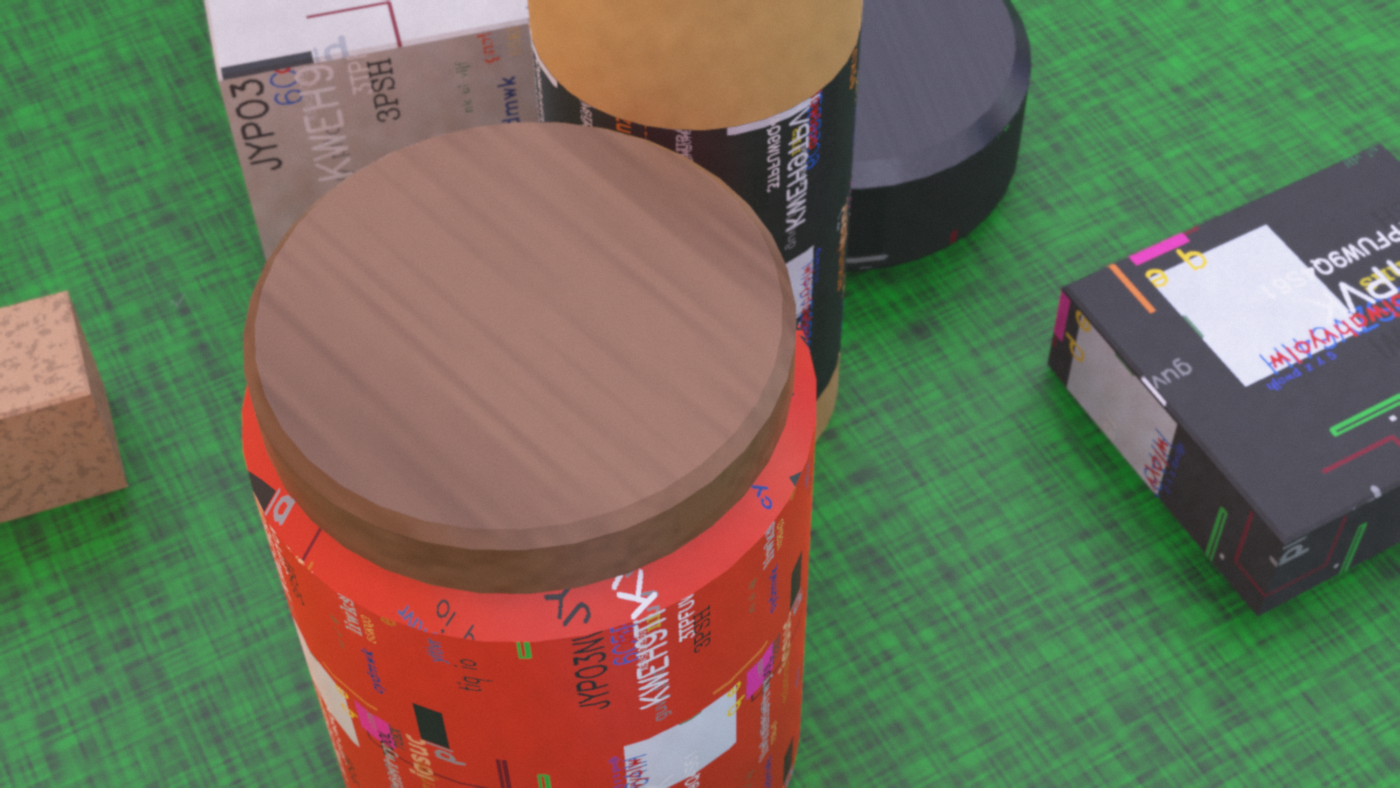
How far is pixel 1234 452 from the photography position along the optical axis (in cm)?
40.9

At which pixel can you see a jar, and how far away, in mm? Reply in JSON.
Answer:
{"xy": [538, 466], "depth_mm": 288}

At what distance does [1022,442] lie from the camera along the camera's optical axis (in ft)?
1.460

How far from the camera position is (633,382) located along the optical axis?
296 millimetres

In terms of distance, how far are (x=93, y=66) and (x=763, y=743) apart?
0.267 meters

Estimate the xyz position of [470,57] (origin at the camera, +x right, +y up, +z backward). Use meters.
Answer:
(-0.047, 0.069, -0.432)

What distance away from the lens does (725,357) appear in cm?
29.9

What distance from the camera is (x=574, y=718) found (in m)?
0.313

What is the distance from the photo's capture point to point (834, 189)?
38.7 centimetres

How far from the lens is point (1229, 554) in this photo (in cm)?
41.8

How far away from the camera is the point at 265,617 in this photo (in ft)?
1.381

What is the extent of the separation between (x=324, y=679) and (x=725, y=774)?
68 mm

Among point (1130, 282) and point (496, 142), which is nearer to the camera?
point (496, 142)

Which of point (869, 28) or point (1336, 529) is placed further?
point (869, 28)

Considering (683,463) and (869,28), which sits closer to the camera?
(683,463)

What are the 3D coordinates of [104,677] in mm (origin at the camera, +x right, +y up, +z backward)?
(-117, -56, -413)

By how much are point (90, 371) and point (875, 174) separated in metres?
0.168

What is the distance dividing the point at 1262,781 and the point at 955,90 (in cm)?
16.1
